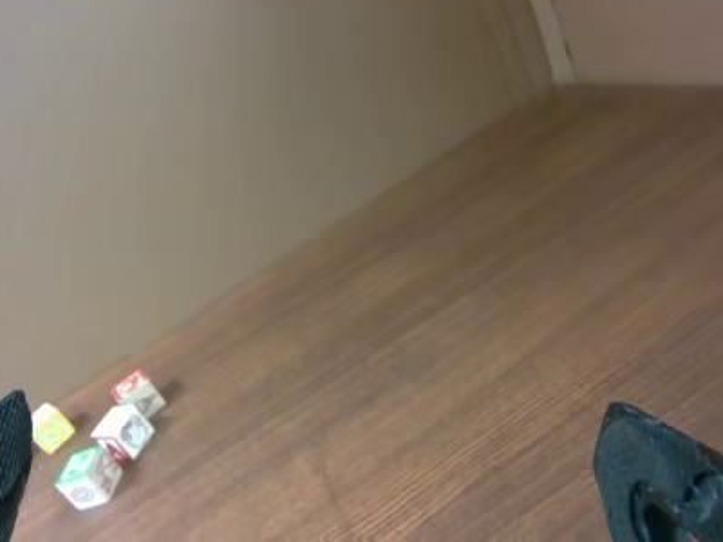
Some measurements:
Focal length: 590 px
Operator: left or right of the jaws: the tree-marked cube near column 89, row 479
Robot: Confirmed: left.
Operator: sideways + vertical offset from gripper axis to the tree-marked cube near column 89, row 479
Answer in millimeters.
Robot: Move 163 mm to the left and 276 mm down.
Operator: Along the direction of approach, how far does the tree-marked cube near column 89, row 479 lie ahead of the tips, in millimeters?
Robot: 229 mm in the pointing direction.
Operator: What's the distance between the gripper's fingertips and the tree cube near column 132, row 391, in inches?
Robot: About 17.2 in.
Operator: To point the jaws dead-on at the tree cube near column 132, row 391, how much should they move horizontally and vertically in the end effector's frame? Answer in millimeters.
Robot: The alignment correction needed for the tree cube near column 132, row 391 in the end effector's frame is 154 mm to the left and 265 mm down.
